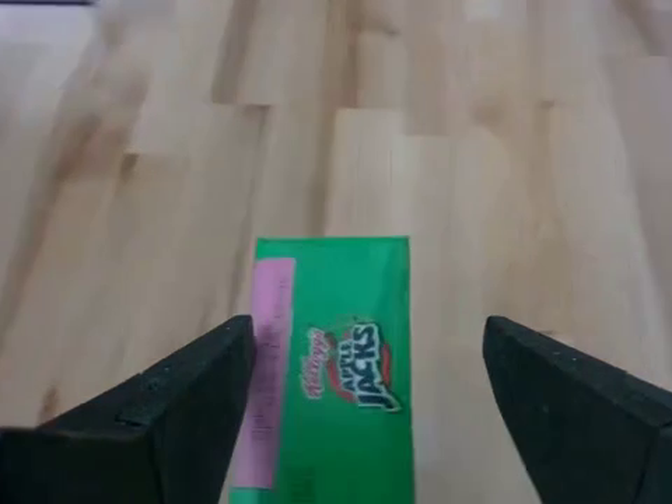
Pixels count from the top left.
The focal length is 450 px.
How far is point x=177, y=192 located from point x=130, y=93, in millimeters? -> It's about 92 mm.
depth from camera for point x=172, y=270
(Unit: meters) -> It's roughly 0.249 m from the lens.
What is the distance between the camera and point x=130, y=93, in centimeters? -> Somewhere near 30.6 cm.
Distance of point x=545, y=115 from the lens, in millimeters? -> It's 293 mm away.
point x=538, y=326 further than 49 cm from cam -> No.
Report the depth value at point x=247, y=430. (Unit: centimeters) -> Maybe 10.2 cm.
